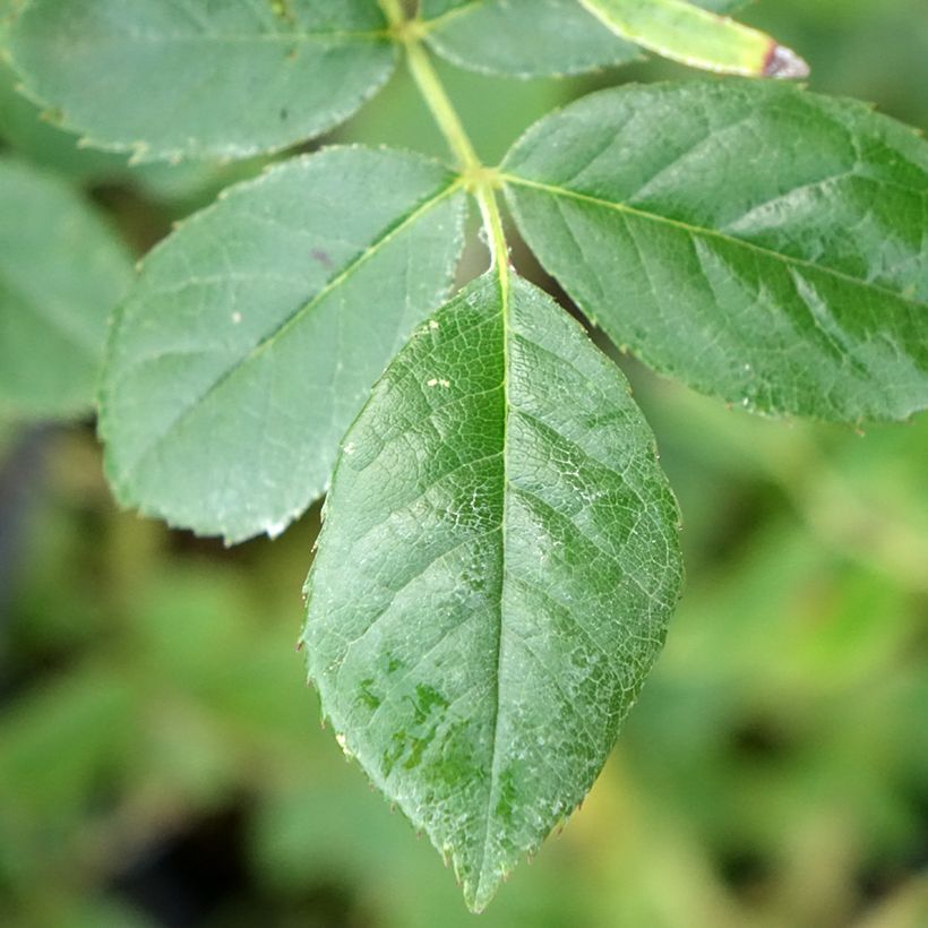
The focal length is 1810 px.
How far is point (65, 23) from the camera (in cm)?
15.3
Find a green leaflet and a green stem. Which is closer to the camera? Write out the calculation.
Green leaflet: at (489, 577), depth ~ 12.7 cm
Green stem: at (441, 106), depth ~ 15.7 cm
Comparison: 12.7 < 15.7
Closer to the camera: green leaflet
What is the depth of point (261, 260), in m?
0.147
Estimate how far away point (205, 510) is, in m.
0.149
